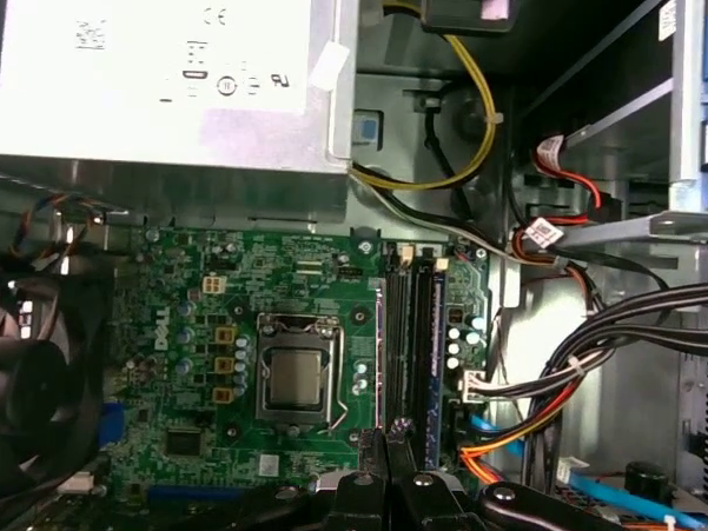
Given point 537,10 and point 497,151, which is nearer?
point 537,10

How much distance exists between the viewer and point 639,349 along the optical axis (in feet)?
1.037

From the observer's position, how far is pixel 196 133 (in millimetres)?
149

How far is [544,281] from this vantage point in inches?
12.21

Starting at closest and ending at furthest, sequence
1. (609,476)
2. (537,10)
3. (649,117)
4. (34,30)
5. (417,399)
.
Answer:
(34,30), (649,117), (537,10), (417,399), (609,476)

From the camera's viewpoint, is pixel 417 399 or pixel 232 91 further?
pixel 417 399

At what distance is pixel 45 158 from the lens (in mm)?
149

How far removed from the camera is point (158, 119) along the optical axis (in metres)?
0.149

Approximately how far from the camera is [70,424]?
8.55 inches

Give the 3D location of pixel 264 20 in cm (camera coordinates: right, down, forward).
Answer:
(-2.9, -7.9, 15.0)

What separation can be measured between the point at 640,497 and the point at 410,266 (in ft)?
0.628

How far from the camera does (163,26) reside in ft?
0.489

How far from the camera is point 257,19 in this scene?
5.91 inches

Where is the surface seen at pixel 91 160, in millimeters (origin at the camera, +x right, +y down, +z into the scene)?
(-85, -34, 149)

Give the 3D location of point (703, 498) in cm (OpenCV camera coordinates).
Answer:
(22.9, 15.3, 30.2)

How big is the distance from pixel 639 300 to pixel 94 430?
0.279 metres

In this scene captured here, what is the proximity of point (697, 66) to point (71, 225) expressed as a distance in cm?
27.6

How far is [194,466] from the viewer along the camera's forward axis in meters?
0.286

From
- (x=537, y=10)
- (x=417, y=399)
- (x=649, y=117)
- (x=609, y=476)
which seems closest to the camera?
(x=649, y=117)

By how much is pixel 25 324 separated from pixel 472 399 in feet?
0.736

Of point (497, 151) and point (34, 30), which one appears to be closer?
point (34, 30)

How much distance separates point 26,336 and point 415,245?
0.668 feet

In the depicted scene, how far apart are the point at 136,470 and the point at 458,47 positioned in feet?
0.987
